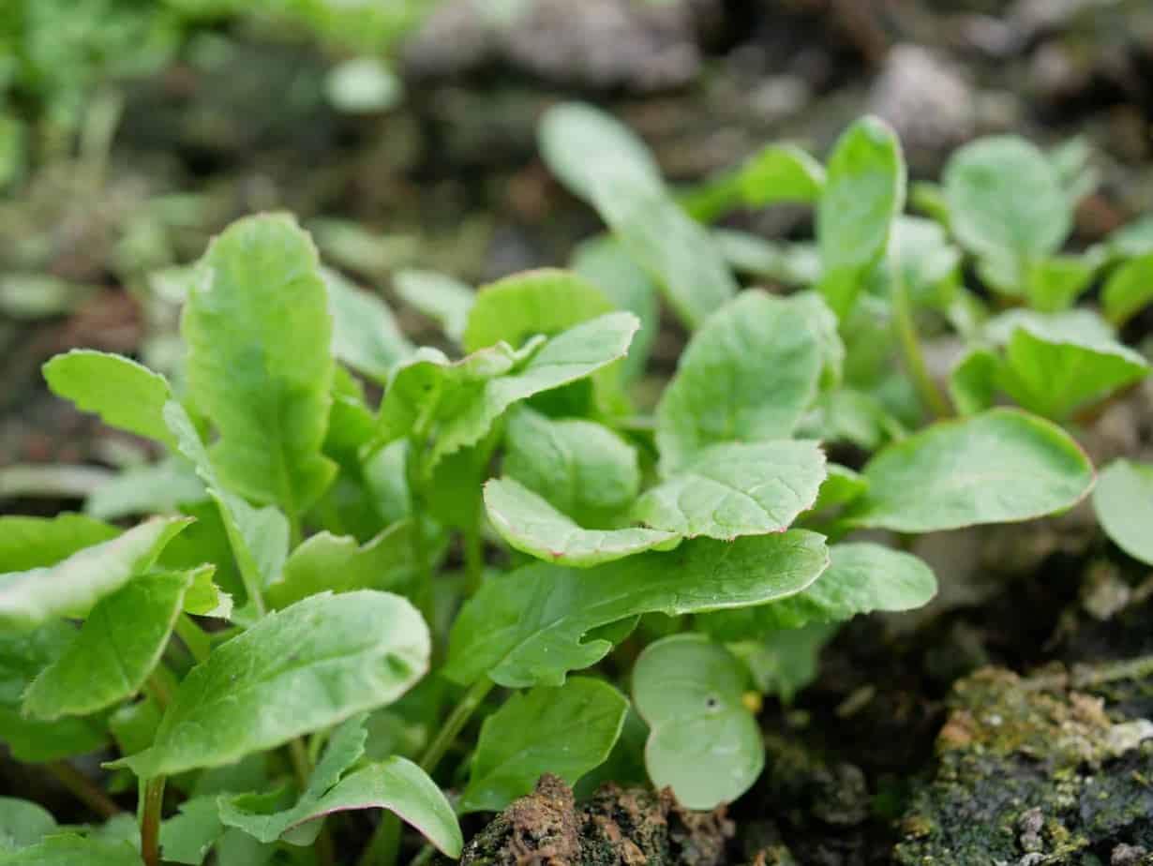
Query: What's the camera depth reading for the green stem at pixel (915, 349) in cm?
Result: 29.0 cm.
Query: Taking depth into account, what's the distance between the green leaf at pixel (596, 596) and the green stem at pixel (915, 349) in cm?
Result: 9.4 cm.
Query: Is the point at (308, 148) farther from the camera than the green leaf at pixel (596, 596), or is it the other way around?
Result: The point at (308, 148).
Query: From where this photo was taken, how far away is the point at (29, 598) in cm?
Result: 19.0 cm.
